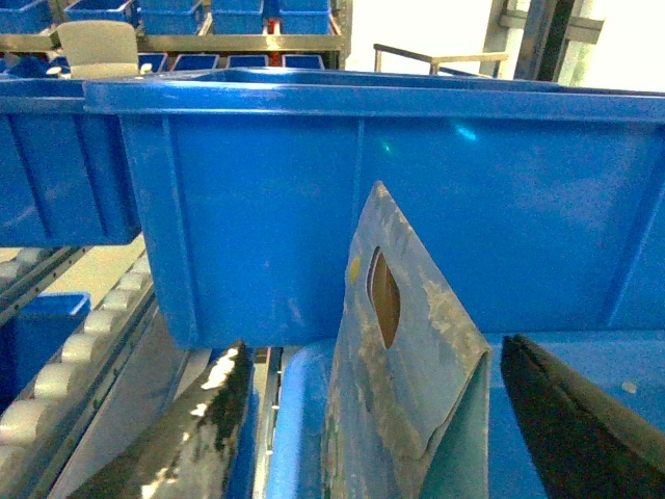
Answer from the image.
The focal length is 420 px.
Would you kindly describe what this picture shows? A greyish, pointed item with an oval hole stands upright between blurry dark shapes at the bottom, in front of large blue plastic bins, with a row of pale rollers on the left and more blue containers on a rack behind.
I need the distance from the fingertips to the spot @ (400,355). Approx. 0.019 metres
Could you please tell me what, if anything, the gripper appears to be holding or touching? It appears to be holding a flat, greyish, pointed item with an oval hole in it.
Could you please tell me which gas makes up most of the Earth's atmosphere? Nitrogen
